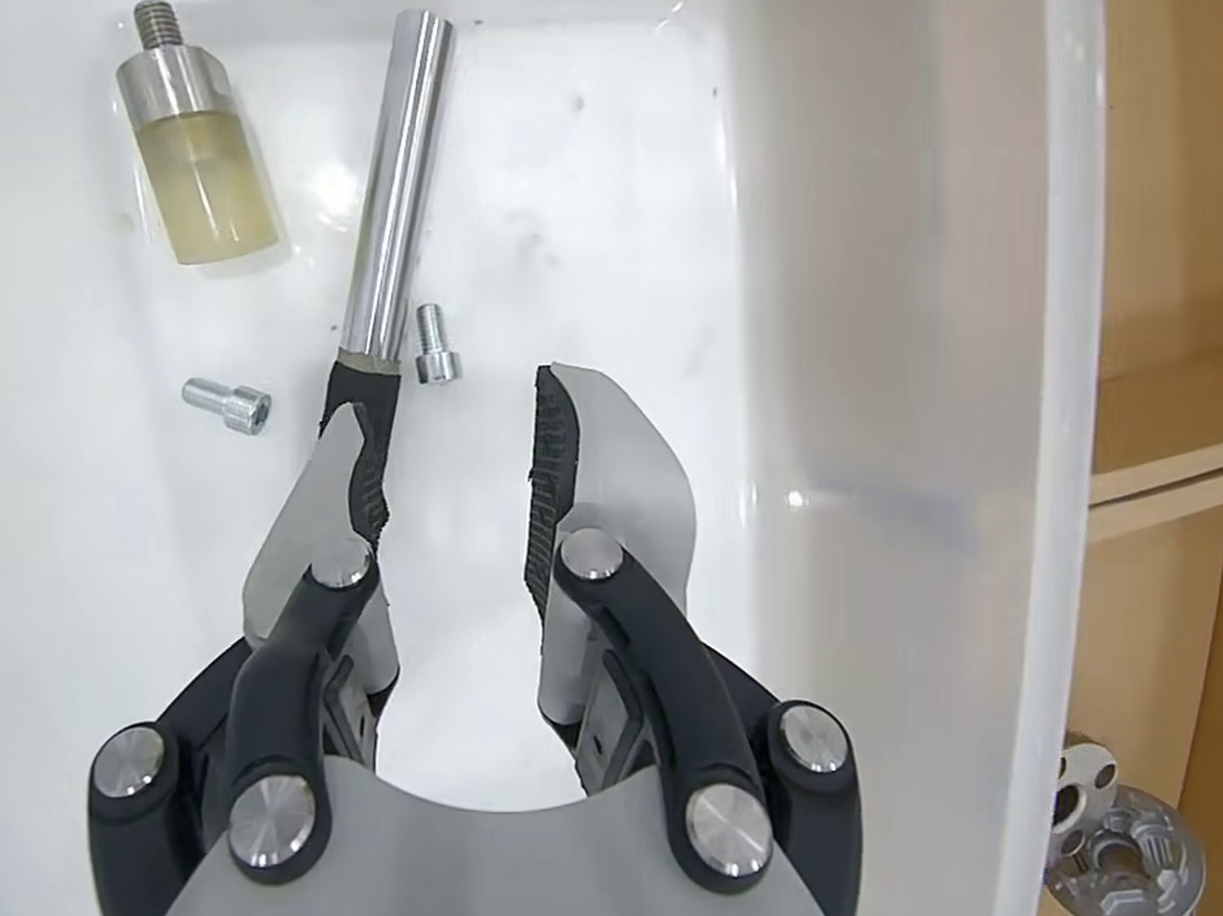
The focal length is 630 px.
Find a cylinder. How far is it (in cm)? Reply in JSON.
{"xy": [193, 147], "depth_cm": 14.4}
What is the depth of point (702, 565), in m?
0.209
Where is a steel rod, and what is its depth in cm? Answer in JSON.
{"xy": [400, 185], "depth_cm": 16.6}
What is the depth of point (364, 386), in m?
0.166
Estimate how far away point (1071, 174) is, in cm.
10.7
